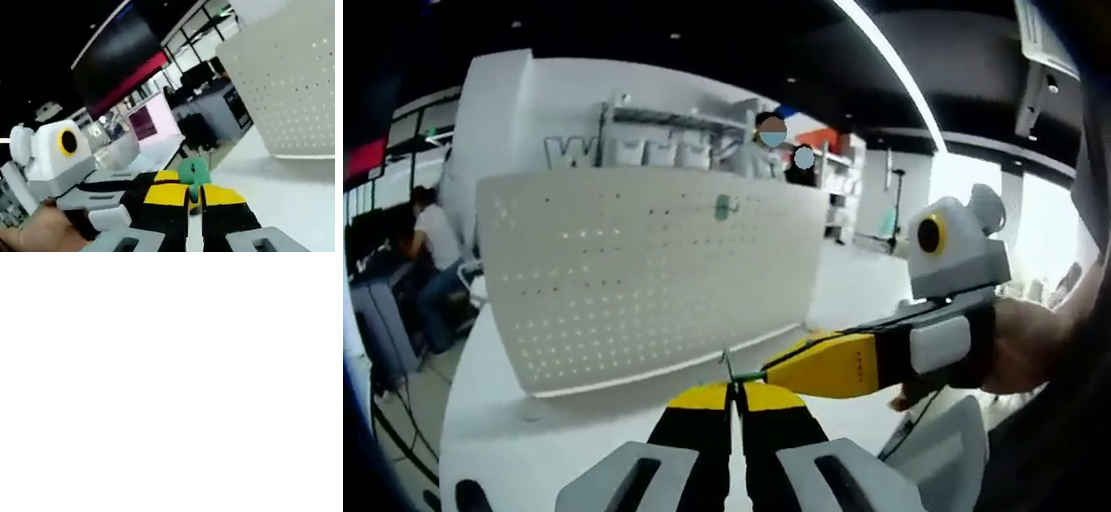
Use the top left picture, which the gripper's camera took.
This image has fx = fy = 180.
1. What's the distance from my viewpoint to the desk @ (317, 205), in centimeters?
23.5 centimeters
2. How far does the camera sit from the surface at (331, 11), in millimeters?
141 millimeters
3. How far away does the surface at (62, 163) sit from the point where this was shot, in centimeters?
14.1 centimeters
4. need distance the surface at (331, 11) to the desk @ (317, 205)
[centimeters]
36.6 centimeters
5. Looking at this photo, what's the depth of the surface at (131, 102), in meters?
4.046 meters
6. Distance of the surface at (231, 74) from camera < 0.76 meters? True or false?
true
